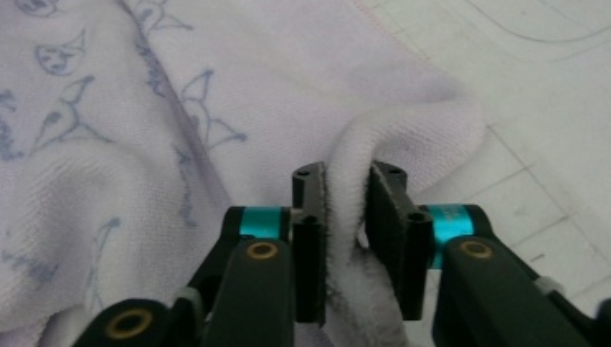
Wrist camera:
line length the point at (x=562, y=255) to the point at (x=190, y=152) (inches):
4.9
range the point at (x=554, y=91) to the point at (x=156, y=83) (inches):
6.1
the point at (x=317, y=95) ↔ the point at (x=554, y=133) distance (inches):
3.2
the point at (x=535, y=240) depth estimate (inches):
4.2
viewer distance to the point at (x=554, y=133) (inches):
4.7
the point at (x=554, y=91) camera distance (inches):
5.0
which nearer the point at (x=156, y=83) or the point at (x=317, y=95):
point at (x=317, y=95)
the point at (x=190, y=152)/the point at (x=562, y=255) closer to camera:
point at (x=562, y=255)
